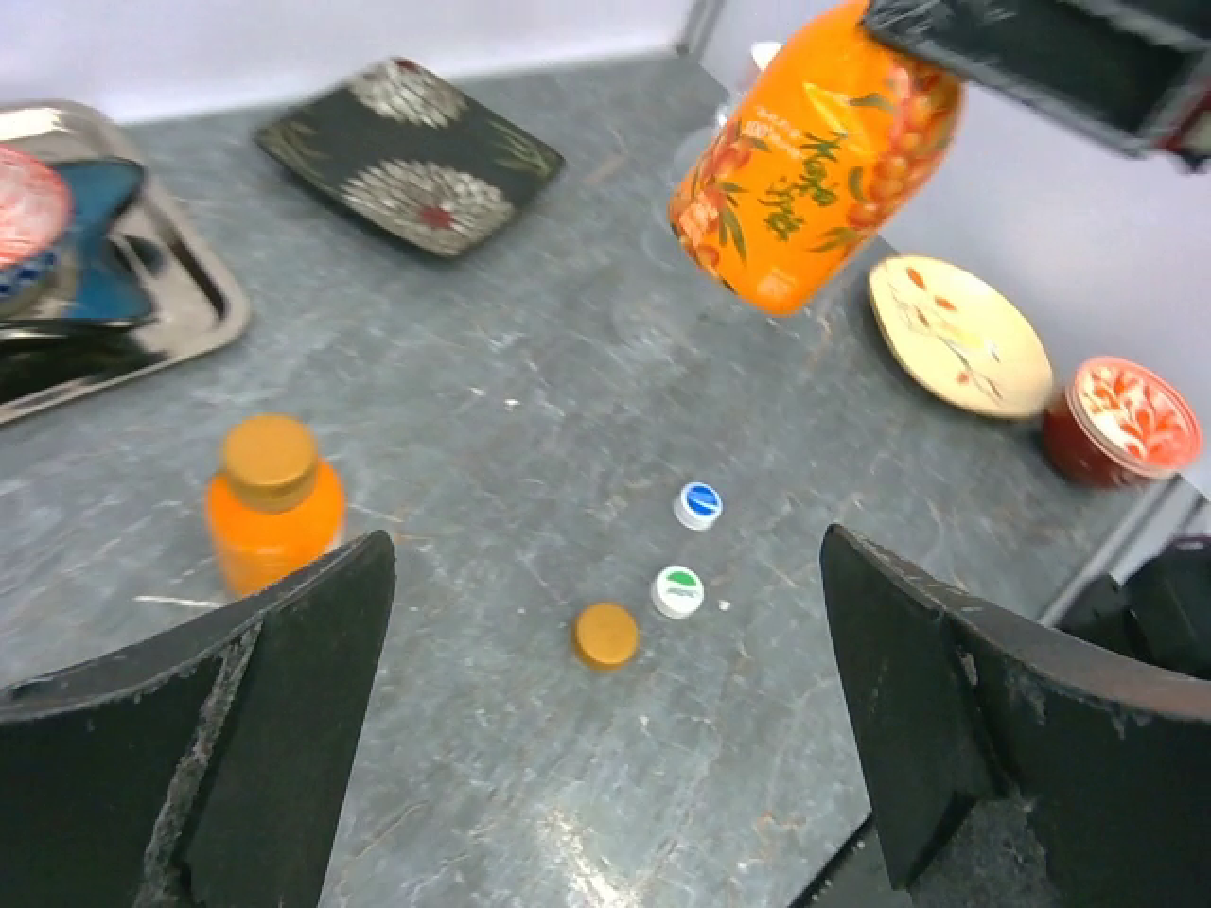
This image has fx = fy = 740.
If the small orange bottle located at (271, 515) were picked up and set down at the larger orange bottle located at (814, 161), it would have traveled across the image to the right.
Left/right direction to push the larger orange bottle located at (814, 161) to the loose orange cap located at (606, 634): left.
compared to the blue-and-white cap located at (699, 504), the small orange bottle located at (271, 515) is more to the left in this shot.
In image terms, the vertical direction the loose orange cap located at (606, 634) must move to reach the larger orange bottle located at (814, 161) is up.
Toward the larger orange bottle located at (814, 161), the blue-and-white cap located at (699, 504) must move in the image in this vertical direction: up.
